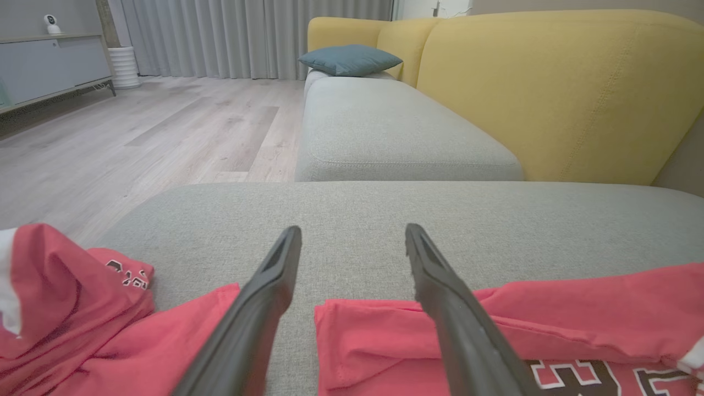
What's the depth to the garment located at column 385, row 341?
18.7 cm
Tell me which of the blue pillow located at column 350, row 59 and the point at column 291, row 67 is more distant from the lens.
The point at column 291, row 67
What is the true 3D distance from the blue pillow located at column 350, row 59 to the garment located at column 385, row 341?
164.9 cm
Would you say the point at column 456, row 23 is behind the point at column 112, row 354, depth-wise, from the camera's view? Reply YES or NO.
YES
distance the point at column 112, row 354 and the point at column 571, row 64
87.7 cm
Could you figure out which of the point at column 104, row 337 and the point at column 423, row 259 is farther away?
The point at column 104, row 337
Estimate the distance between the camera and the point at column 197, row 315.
19.1 cm
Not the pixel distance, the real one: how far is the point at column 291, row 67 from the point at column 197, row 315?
369.8 cm
